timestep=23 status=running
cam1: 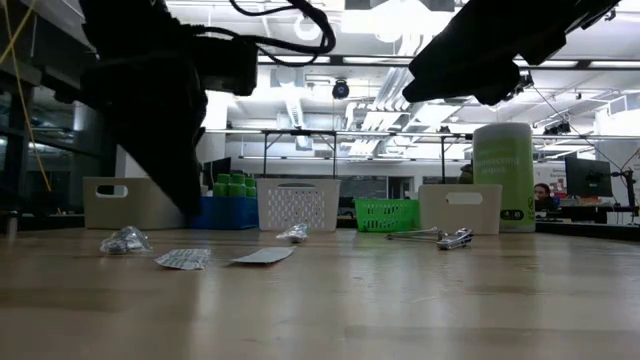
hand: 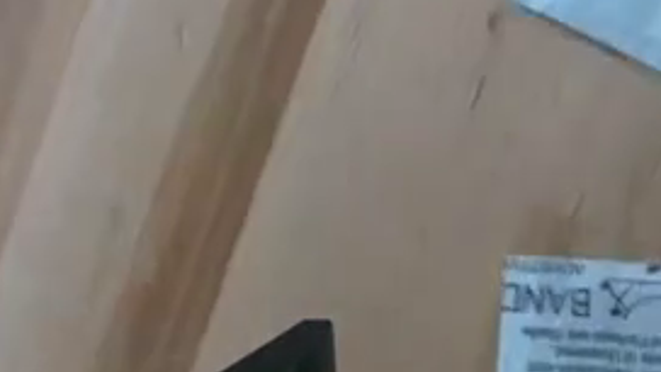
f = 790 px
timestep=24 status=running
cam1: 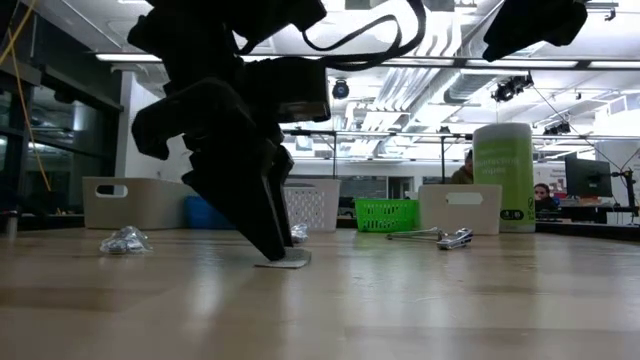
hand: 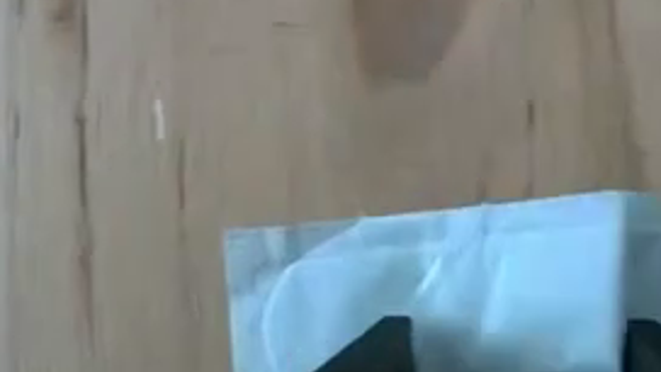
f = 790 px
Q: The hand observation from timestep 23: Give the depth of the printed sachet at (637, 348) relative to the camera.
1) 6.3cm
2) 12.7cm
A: 2)
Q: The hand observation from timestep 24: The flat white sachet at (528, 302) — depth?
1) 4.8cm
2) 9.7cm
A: 2)
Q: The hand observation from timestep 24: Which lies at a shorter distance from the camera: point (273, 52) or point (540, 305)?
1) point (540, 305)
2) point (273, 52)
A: 1)
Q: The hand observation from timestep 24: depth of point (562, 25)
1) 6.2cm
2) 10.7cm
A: 2)
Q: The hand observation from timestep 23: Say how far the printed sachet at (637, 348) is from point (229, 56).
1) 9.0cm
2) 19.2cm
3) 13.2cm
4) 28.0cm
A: 1)
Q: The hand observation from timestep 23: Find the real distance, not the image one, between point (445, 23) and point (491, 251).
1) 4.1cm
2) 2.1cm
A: 1)
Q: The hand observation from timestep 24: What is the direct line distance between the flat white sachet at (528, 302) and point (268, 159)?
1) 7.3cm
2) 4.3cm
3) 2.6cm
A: 2)
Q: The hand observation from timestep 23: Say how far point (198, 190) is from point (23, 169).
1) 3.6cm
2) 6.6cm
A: 1)
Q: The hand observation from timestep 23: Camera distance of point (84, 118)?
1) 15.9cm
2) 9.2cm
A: 1)
